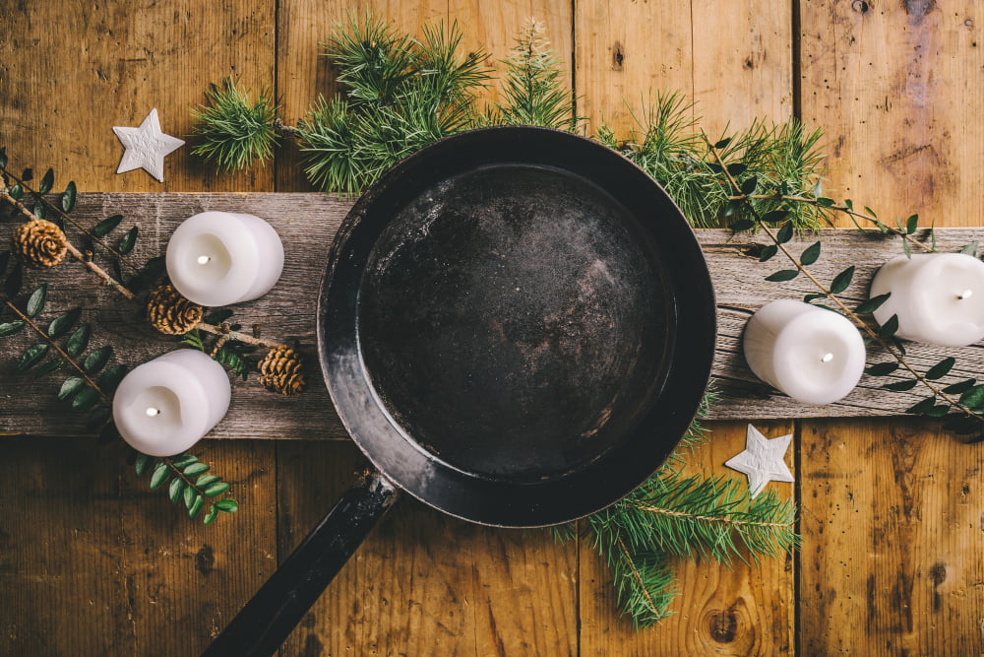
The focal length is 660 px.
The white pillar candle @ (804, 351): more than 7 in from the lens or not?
yes

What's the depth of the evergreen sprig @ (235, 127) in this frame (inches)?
18.4 in

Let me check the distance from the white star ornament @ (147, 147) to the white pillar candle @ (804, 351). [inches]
19.1 in

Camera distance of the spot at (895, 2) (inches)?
19.6 in

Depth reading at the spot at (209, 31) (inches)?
19.4 in

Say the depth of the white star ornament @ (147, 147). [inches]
19.3 in

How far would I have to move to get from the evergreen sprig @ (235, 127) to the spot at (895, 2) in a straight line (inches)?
19.8 in

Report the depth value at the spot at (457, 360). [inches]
17.2 in

